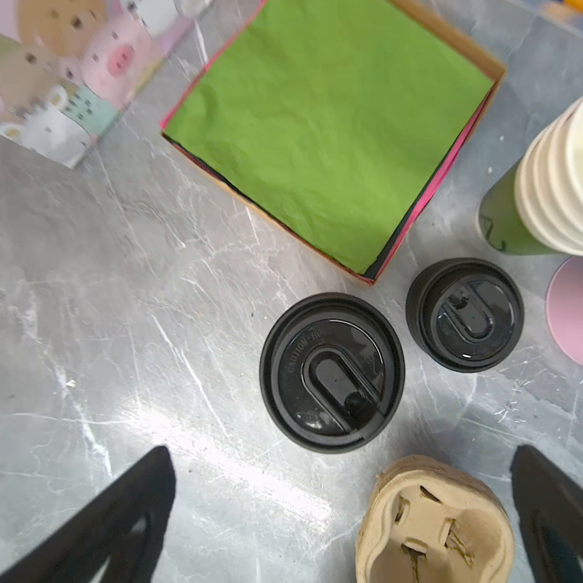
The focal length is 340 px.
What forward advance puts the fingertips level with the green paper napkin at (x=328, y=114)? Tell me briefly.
Close to 24.7cm.
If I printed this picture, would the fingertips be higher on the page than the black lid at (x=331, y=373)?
No.
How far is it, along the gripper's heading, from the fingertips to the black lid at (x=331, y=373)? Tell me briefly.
About 8.9cm along the axis.
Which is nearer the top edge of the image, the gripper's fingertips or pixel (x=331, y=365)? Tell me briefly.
Pixel (x=331, y=365) is closer to the top edge than the gripper's fingertips.
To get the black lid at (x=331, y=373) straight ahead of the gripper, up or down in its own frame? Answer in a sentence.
Move down.
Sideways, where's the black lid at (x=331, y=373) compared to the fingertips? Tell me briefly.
Estimate: 0.8cm left.
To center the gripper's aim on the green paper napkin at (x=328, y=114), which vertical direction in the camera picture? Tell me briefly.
Up in the wrist-cam view.
